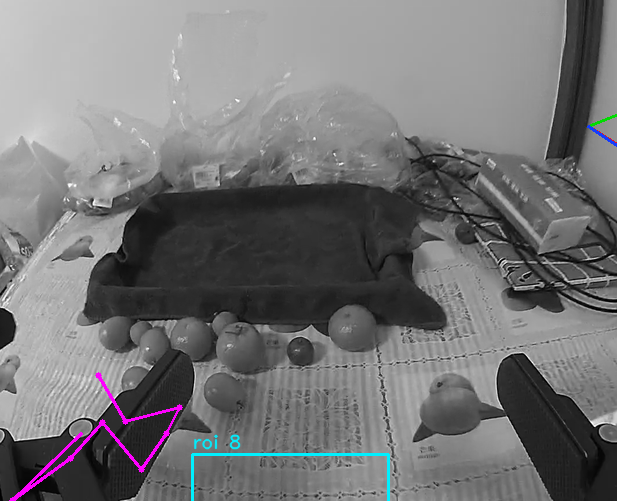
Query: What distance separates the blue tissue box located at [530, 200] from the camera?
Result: Roughly 369 millimetres.
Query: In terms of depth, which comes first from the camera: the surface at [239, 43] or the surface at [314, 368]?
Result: The surface at [314, 368].
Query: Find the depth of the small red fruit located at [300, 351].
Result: Roughly 301 millimetres.
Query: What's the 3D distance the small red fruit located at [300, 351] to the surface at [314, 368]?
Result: Roughly 20 millimetres.
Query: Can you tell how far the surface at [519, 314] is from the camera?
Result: Roughly 318 millimetres.
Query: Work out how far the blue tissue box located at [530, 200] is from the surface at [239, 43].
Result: Roughly 430 millimetres.
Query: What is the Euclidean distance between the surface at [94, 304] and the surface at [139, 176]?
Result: Roughly 207 millimetres.
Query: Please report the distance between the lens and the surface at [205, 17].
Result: Roughly 388 millimetres.
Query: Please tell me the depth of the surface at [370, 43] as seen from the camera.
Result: Roughly 522 millimetres.
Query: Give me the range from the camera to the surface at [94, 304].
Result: Roughly 358 millimetres.
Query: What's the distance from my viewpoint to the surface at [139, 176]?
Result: Roughly 479 millimetres.
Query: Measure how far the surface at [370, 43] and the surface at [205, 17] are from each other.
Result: Roughly 280 millimetres.
